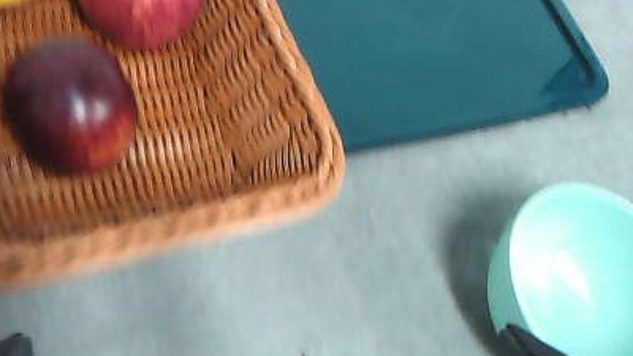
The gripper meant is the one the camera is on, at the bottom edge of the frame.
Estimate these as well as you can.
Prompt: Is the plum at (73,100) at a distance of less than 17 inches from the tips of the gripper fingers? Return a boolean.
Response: true

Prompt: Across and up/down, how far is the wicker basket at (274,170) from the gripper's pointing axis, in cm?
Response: 0.2 to the right / 5.5 down

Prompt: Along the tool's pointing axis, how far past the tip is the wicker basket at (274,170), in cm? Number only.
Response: 24.1

